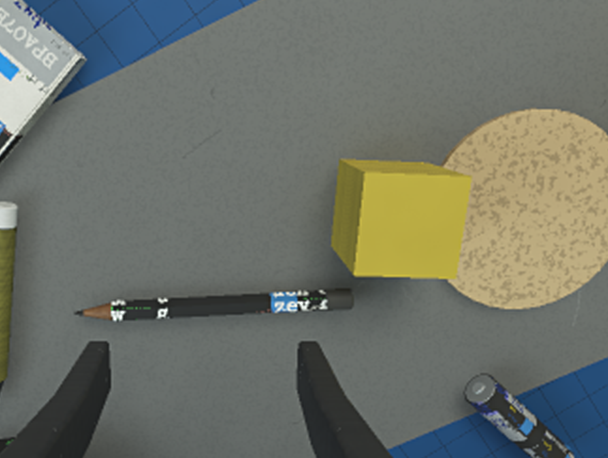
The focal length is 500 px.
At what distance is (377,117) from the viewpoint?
0.25m

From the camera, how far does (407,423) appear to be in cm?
29.3

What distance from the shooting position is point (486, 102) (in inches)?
9.96

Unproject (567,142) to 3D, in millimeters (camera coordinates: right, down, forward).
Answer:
(123, -42, 261)

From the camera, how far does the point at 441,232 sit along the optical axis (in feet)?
0.72

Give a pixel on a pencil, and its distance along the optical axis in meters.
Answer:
(223, 306), 0.246 meters

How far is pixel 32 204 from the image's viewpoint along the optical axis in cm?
22.7

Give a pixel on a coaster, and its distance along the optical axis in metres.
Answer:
(537, 206), 0.267 metres

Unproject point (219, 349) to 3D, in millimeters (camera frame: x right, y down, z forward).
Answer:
(-46, 63, 263)

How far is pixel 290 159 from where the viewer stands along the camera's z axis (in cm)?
24.4

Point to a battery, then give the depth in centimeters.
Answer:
(518, 425), 28.1 centimeters

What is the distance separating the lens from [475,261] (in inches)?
10.60

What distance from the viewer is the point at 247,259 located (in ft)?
0.83

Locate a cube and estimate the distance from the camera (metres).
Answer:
[400,219], 0.214 metres
